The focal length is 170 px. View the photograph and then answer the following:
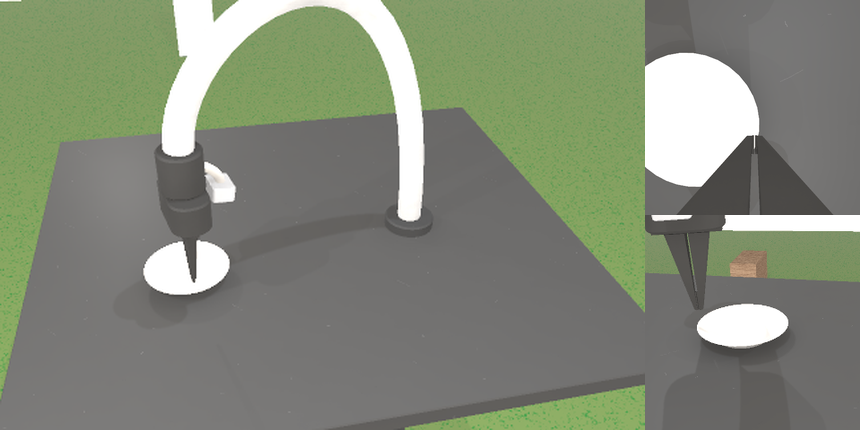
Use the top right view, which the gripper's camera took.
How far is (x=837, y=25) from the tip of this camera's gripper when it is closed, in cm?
14.1

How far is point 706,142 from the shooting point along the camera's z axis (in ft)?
0.643

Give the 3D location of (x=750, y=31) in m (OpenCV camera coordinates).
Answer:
(-0.003, -0.079, 0.178)

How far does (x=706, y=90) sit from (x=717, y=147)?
0.066 m

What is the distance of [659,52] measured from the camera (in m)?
0.184

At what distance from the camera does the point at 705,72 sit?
0.174m

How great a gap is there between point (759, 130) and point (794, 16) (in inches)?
4.93

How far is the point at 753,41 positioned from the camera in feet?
0.589

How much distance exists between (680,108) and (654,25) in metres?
0.090

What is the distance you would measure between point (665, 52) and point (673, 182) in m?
0.139

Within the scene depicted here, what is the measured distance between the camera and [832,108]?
0.619 feet

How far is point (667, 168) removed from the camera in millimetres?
190

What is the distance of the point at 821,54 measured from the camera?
179mm

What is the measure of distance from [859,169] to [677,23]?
259mm

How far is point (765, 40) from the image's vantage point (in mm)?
179

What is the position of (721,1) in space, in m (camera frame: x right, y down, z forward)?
(-0.031, -0.107, 0.174)

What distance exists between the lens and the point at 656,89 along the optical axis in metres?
0.180

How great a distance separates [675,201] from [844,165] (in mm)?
210

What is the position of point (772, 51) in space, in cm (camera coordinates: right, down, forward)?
(2.1, -5.9, 18.0)
